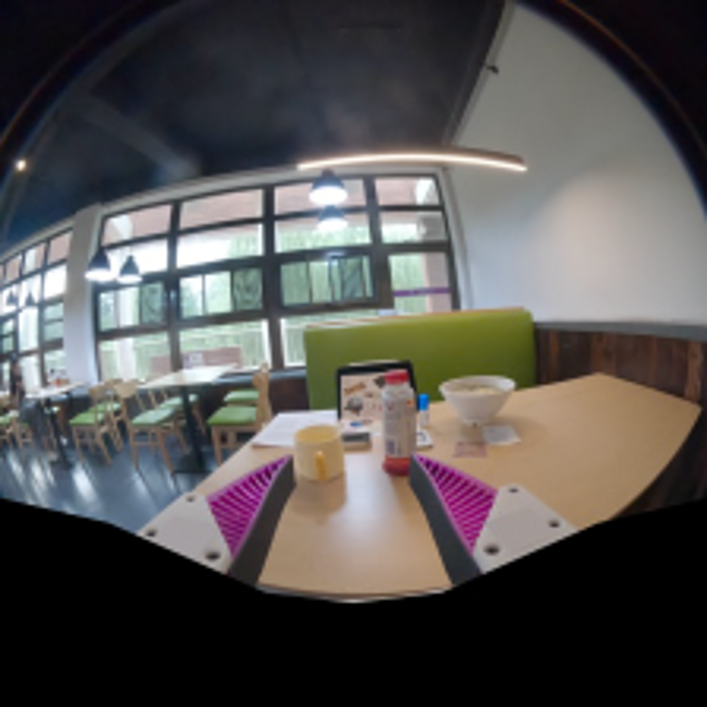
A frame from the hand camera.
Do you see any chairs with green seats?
Yes, on the left
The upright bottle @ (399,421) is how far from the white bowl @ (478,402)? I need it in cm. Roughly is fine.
23
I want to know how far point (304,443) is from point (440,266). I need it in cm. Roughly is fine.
289
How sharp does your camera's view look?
Somewhat soft and low-resolution
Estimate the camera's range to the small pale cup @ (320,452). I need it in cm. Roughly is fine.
50
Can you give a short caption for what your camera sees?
A two-fingered gripper faces a wooden table set with several items in a dining area with large windows.
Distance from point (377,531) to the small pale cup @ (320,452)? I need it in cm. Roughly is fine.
21
